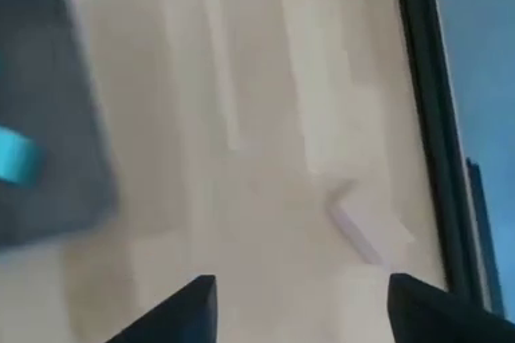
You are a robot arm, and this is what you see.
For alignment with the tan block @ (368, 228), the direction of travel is right.
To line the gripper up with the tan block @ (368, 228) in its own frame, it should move 6.8 cm to the right and 6.1 cm down.
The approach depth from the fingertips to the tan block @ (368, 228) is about 20.5 cm.
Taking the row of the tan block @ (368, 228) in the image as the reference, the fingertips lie below it.
